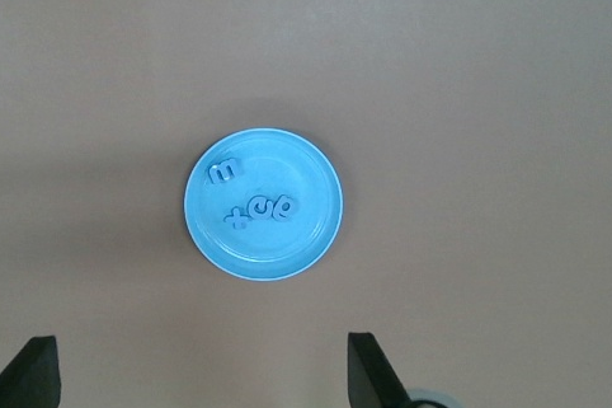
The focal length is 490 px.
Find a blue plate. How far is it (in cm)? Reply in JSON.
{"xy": [264, 192], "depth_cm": 63.2}
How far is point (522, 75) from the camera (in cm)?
60.0
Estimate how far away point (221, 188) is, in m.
0.633
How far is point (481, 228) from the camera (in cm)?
63.6
